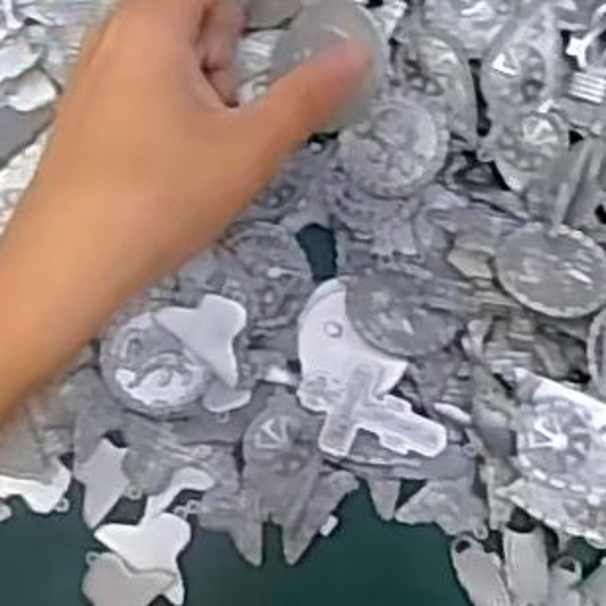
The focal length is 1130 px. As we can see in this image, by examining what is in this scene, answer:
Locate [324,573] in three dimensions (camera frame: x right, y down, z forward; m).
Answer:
(0.007, 0.093, 0.396)

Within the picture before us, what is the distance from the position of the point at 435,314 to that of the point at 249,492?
89mm

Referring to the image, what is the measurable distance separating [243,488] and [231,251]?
0.269 ft

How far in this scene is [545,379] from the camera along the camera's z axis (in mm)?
382

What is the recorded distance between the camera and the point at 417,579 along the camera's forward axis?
0.39 meters

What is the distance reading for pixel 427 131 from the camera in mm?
377

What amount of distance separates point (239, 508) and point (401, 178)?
4.97 inches

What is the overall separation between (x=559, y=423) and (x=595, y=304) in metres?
0.04

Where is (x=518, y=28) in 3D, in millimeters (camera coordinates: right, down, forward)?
(71, -91, 369)

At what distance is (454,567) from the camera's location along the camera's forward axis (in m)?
0.39

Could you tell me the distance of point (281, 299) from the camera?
38.9 cm

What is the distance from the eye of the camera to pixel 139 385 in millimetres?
383

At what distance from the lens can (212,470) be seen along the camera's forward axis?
394 millimetres

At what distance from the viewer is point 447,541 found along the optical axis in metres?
0.39

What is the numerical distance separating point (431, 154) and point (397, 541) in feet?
0.44

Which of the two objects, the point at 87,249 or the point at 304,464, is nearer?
the point at 87,249

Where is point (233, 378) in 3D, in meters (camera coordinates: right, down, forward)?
(-0.023, 0.025, 0.385)

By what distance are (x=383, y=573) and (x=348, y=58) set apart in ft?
0.58

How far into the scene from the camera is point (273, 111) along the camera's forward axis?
314mm

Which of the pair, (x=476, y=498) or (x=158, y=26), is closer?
(x=158, y=26)

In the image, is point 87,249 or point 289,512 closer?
point 87,249
